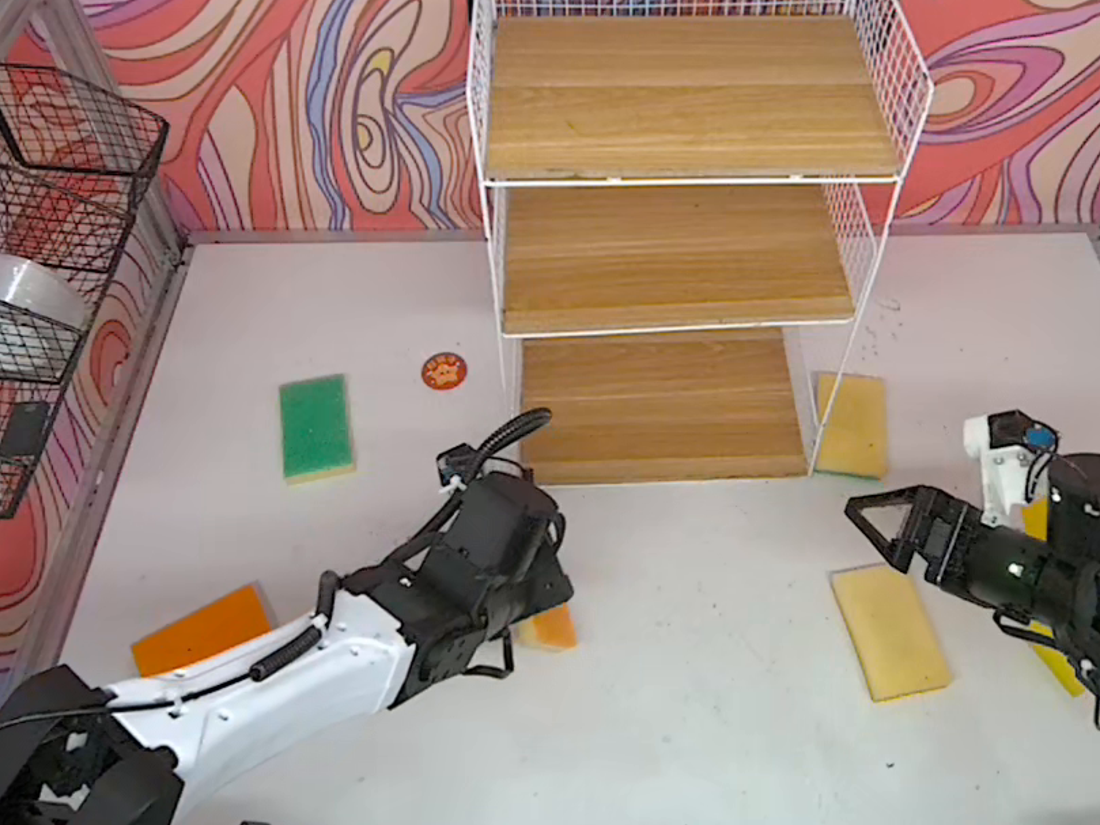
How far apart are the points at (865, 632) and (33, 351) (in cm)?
72.4
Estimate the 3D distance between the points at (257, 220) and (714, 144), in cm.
74.2
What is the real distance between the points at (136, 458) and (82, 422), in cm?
9.5
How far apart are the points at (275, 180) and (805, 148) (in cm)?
73.2
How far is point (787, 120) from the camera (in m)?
0.738
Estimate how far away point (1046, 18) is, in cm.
107.0
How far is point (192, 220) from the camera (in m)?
1.250
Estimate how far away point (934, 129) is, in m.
1.185
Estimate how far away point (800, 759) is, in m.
0.845
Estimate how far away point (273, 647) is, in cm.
52.7
